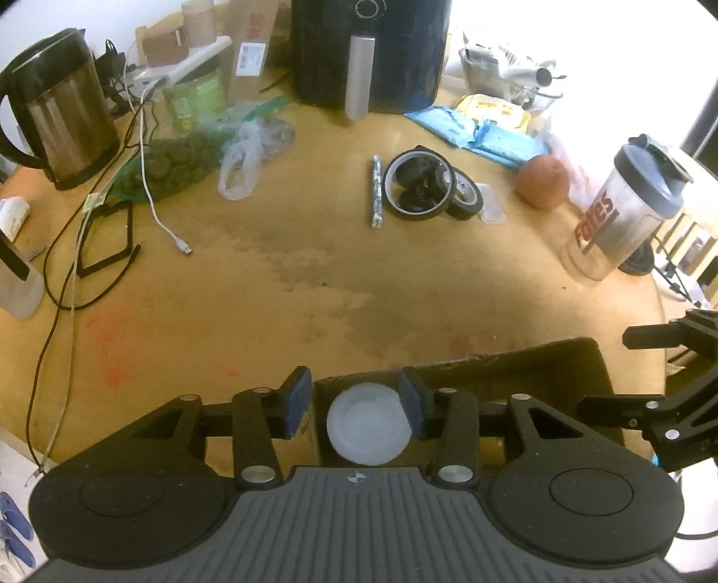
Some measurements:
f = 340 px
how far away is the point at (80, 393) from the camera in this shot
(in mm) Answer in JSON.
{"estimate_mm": 239}
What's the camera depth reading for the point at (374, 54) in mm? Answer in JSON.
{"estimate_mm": 389}
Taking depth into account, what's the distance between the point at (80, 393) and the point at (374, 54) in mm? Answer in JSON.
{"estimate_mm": 562}
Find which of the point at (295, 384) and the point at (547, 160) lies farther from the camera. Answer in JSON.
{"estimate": "point at (547, 160)"}
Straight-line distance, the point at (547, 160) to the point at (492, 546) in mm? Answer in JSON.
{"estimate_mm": 465}
